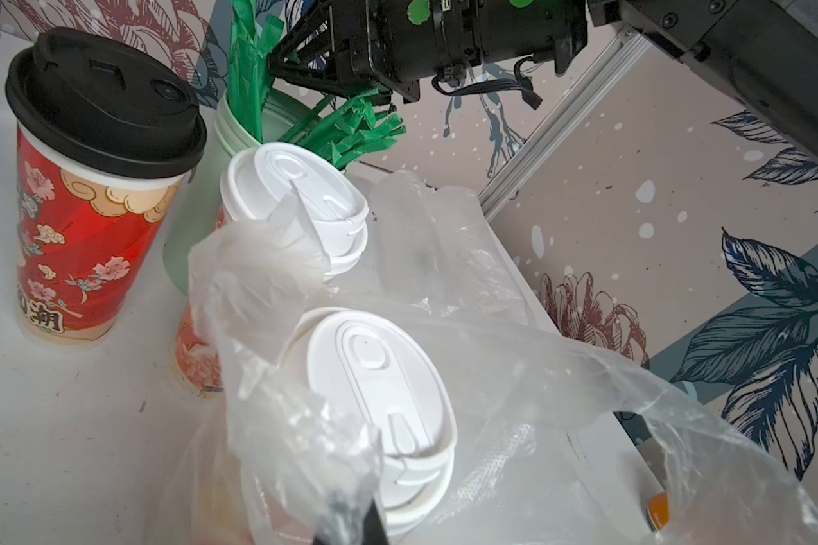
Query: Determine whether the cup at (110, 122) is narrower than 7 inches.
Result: yes
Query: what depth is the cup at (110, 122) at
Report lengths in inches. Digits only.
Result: 7.4
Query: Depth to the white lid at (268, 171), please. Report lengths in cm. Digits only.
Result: 22.8
